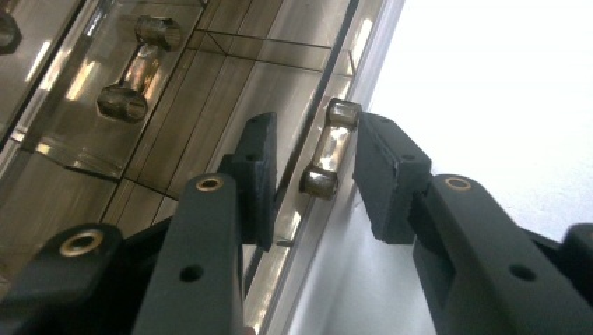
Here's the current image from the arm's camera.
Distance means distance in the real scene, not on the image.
Pixel (298, 284) and pixel (336, 140) are 2 in apart.
Pixel (350, 98) and pixel (365, 303) are 3 in apart.
Pixel (558, 106) and pixel (30, 176) are 6 in apart.
Pixel (365, 303) has a depth from the camera of 4 in.
The depth of pixel (30, 176) is 3 in.
